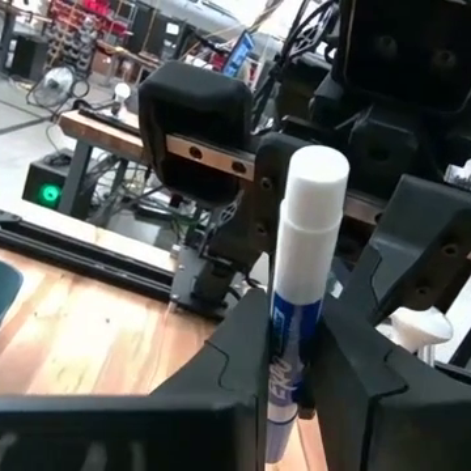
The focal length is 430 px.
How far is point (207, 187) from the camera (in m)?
0.194
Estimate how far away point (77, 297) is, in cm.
59.5
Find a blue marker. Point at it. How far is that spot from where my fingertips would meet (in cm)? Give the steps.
Where the fingertips would meet: pixel (294, 313), depth ≈ 11.0 cm
Blue marker: pixel (318, 170), depth ≈ 7.0 cm
Forward = object depth - fingertip depth = 7.0 - 11.0 = -4.0 cm
Right of the fingertips ≈ 0.0 cm
Down from the fingertips ≈ -3.0 cm
Total distance = sqrt(forward^2 + right^2 + down^2) = sqrt((-4.0)^2 + 0.0^2 + (-3.0)^2) = 5.0 cm
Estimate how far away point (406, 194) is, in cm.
13.3
